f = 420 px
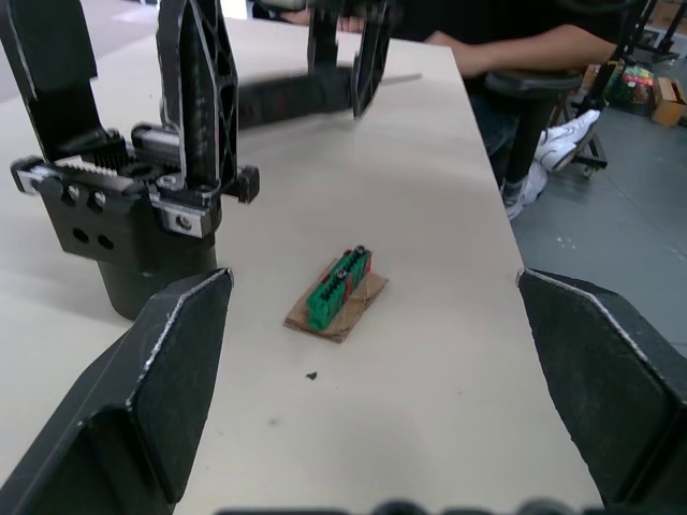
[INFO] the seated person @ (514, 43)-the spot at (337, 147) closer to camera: The spot at (337, 147)
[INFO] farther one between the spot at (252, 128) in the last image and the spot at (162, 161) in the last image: The spot at (252, 128) in the last image
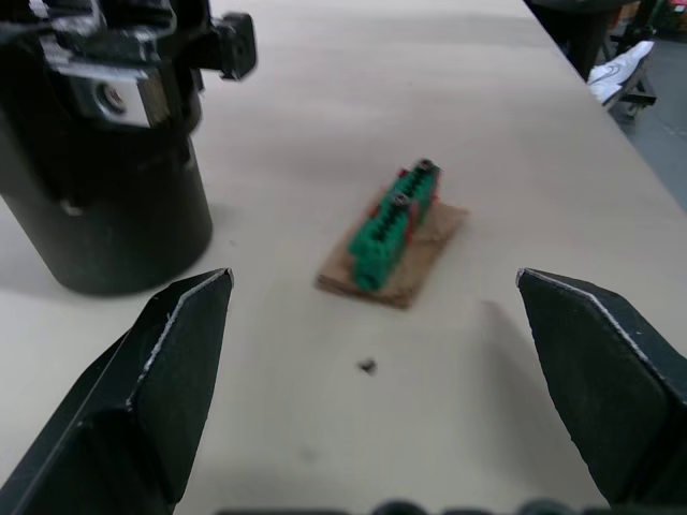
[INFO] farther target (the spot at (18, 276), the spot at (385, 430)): The spot at (18, 276)
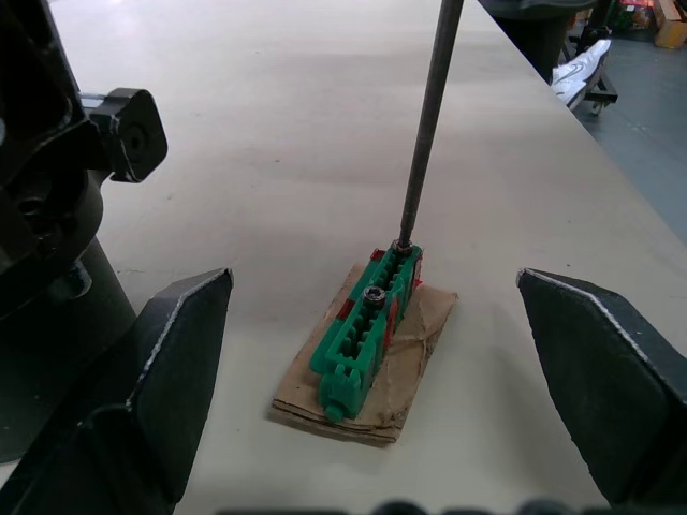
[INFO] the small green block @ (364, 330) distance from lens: 9cm
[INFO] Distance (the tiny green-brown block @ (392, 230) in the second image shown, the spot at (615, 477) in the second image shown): 7cm
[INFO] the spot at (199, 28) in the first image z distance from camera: 12cm
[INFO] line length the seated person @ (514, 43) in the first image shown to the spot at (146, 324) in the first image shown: 94cm
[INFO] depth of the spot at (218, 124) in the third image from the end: 14cm
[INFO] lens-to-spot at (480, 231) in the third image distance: 14cm
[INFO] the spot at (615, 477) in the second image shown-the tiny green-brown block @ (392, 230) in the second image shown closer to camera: The spot at (615, 477) in the second image shown
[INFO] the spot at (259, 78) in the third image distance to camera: 24cm
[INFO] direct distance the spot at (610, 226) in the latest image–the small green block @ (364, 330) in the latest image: 10cm
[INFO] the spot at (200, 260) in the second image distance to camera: 12cm
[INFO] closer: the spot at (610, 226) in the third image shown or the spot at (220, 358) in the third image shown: The spot at (220, 358) in the third image shown
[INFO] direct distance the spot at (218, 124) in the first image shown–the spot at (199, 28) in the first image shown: 3cm
